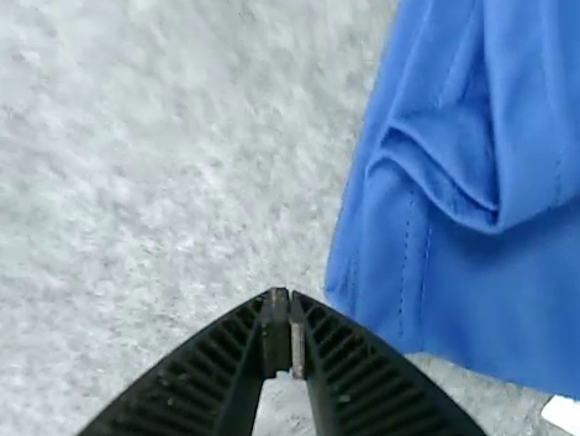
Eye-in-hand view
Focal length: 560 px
Checking: how far is point (125, 238) from my camera right now? Give it in cm.
Answer: Approx. 15.9 centimeters
Find the distance between point (476, 389) and the camera. Give it in cm.
Answer: Approx. 15.4 centimeters
Determine the additional camera distance of point (26, 268) over point (259, 351). Give it in cm.
Answer: Approx. 5.0 centimeters
Roughly how far is point (469, 58) from point (125, 238) in the actual scene? Give it in cm.
Answer: Approx. 10.3 centimeters
I'd like to know the distance between point (259, 351) and point (476, 389). Give it in cm.
Answer: Approx. 7.2 centimeters
Check: point (149, 77) nearer than 7 centimeters to camera? (yes/no)
Answer: No
Estimate depth: point (121, 211). Give it in cm.
Answer: Approx. 15.8 centimeters
